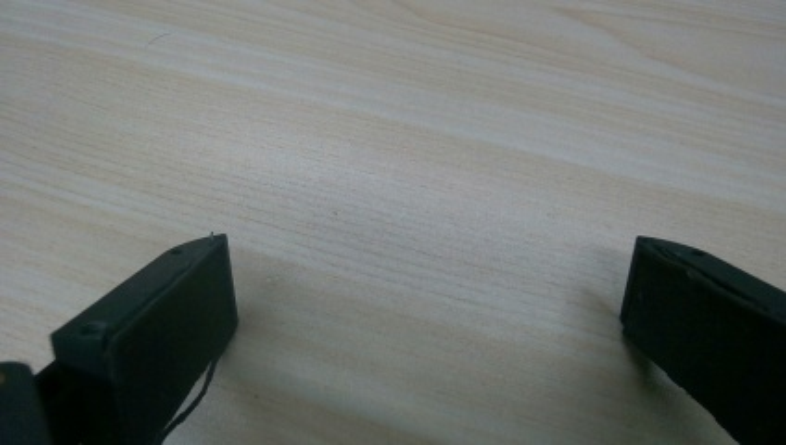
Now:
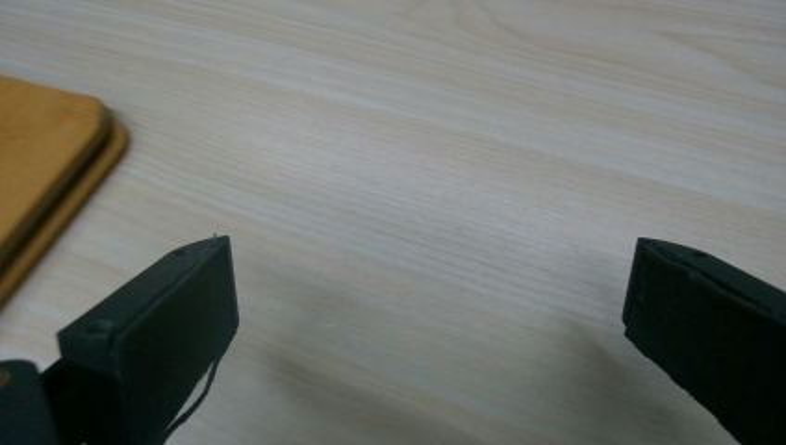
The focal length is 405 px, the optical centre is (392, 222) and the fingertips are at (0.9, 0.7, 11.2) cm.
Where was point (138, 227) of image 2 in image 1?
out of view
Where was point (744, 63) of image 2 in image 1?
[632, 39]
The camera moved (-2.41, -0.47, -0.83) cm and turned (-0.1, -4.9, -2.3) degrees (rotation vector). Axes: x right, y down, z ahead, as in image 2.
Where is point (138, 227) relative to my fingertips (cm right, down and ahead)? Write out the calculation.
In image 1: out of view, so can't triangulate
Depth: about 12.6 cm
Right of the camera = (x - centre x) * depth / focal length = (138 - 392) * 12.6 / 405 = -7.9 cm
Down from the camera = (y - centre y) * depth / focal length = (227 - 222) * 12.6 / 405 = 0.2 cm
Offset = (right, down, depth) - fingertips = (-7.9, 0.2, 12.6) - (0.9, 0.7, 11.2) = (-8.8, -0.5, 1.4) cm
Between the fingers? no
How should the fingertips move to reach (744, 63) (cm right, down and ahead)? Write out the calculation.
In image 1: (632, 39)
Lens distortion: small
Corrected for the turn = (632, 39) rotated by (0.1, 4.9, 2.3) degrees = (689, 39)
Disparity in x = 689 - 744 = -55 px
Pixels from centre = 689 - 392 = 297 px
Depth = (focal length * move right - pixels from centre * move ahead) / disparity = (405 * (-2.41) - 297 * (-0.83)) / (-55) = (-976.05 - (-246.51)) / (-55) = -729.54 / (-55) = 13.3 cm
Right of the camera: about 11.7 cm
Down from the camera: about -5.3 cm
Offset = (right, down, depth) - fingertips = (11.7, -5.3, 13.3) - (0.9, 0.7, 11.2) = (10.8, -6.0, 2.1) cm
Between the fingers? no
